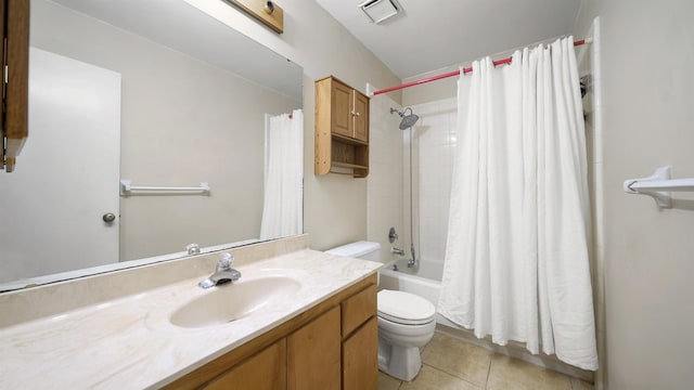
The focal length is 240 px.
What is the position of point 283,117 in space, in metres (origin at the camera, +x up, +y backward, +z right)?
(0.44, -1.38, -0.36)

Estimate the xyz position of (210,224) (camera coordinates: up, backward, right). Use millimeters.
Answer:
(-133, -1079, -608)

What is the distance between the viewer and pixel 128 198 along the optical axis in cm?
85

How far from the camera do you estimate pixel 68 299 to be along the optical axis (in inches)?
28.0

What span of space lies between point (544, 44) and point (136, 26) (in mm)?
2738

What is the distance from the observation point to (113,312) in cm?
71

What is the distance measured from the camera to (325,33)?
1.67m

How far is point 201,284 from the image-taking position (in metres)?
0.90

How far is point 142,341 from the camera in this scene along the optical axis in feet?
1.87

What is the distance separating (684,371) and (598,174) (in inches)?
40.8

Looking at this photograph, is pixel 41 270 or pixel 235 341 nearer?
pixel 235 341

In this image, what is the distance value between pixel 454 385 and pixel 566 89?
1815 mm

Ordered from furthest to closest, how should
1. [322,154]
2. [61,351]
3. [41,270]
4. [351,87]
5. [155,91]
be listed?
[351,87] > [322,154] > [155,91] > [41,270] > [61,351]

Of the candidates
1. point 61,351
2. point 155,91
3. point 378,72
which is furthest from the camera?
point 378,72

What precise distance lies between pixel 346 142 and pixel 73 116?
1.36m

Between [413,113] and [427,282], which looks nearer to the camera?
[427,282]

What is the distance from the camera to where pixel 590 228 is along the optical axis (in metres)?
1.38

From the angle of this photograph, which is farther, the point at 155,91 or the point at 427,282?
the point at 427,282

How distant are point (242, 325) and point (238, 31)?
50.4 inches

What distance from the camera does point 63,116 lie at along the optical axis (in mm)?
725

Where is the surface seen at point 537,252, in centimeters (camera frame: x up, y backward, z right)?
(-34, -141, 111)

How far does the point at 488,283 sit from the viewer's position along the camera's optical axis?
154 cm

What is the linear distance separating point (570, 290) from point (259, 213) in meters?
1.71
